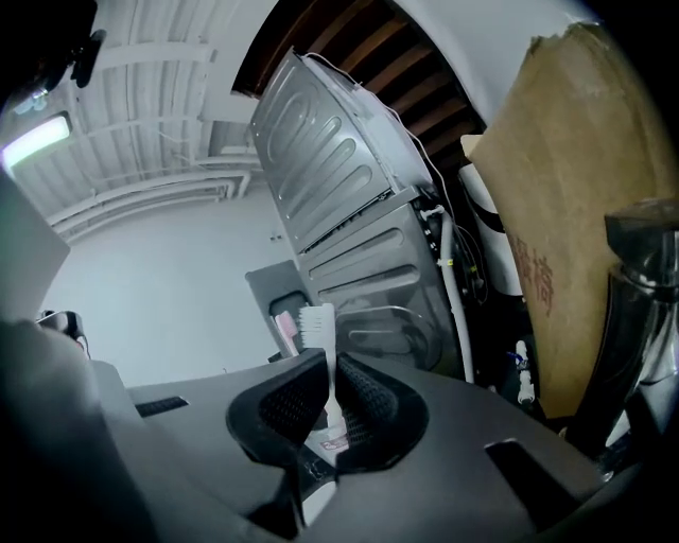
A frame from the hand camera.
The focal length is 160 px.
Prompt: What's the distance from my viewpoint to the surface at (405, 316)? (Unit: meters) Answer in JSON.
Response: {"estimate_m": 0.408}

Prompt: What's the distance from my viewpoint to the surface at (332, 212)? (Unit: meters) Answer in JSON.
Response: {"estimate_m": 0.472}

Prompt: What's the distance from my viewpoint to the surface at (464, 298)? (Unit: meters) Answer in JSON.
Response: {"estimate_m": 0.326}

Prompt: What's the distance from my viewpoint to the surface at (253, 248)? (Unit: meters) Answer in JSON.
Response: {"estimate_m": 1.883}

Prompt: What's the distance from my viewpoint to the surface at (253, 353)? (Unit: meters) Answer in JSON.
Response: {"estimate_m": 1.549}

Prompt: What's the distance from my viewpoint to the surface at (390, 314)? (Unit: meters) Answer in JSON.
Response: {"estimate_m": 0.440}

